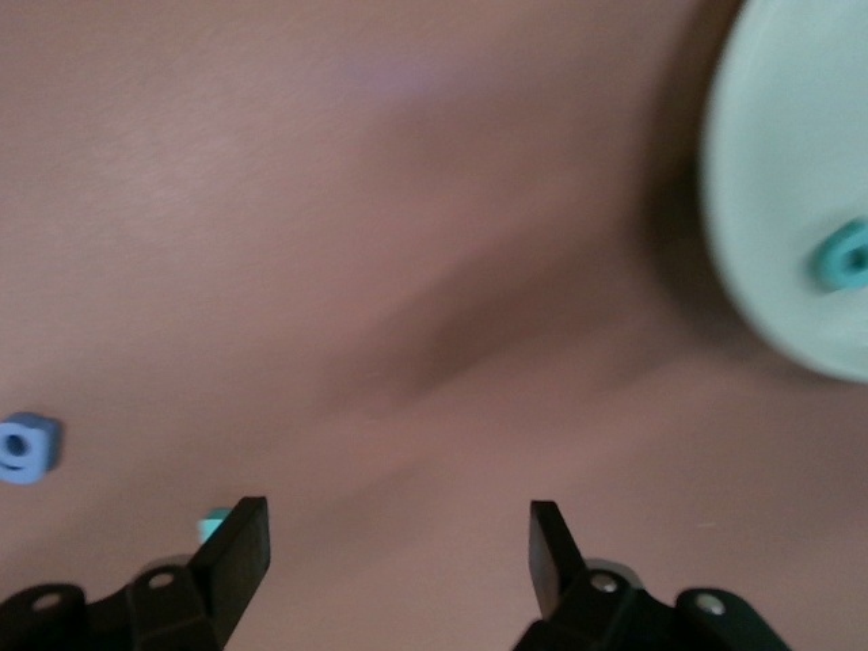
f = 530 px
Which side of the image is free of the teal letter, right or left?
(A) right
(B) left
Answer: B
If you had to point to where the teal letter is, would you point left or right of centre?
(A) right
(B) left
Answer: A
